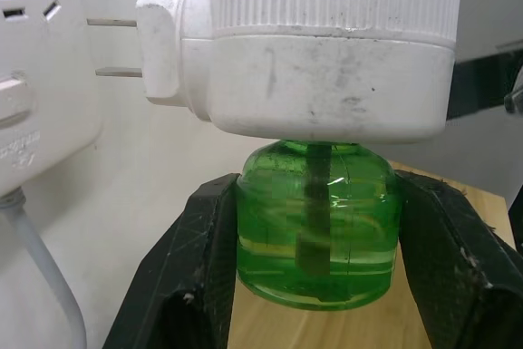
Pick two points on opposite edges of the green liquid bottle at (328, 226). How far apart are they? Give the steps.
Actual size ~ 3.8 cm
Edge pixels: (236, 222), (399, 230)
Size in the image = sqrt((399 - 236)**2 + (230 - 222)**2) = 163 px
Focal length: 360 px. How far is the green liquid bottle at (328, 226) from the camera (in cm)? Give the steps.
Depth = focal length * actual size / size in the image = 360 * 3.8 / 163 = 8.4 cm
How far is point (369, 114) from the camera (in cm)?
6.4
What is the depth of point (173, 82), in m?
0.080
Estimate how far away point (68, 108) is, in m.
0.143
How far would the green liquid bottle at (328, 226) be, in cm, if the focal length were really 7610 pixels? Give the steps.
Depth = focal length * actual size / size in the image = 7610 * 3.8 / 163 = 177.4 cm
